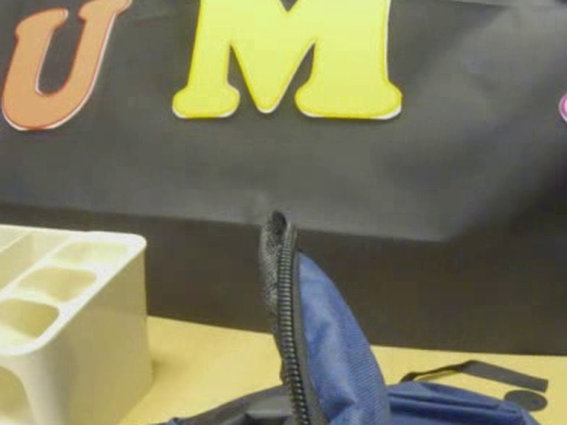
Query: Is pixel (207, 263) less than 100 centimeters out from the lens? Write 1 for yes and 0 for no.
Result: 1
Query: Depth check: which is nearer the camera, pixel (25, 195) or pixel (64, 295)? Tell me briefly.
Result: Going with pixel (64, 295).
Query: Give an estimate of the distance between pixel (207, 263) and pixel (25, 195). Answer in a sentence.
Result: It comes to 44.5 centimeters.
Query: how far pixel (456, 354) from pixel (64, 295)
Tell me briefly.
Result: Just about 51.0 centimeters.
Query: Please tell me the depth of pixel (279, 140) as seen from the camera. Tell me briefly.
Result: Somewhere near 66.3 centimeters.
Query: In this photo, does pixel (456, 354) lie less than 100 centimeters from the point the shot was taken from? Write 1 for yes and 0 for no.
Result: 1
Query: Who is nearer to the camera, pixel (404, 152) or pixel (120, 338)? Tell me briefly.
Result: Closer: pixel (120, 338)
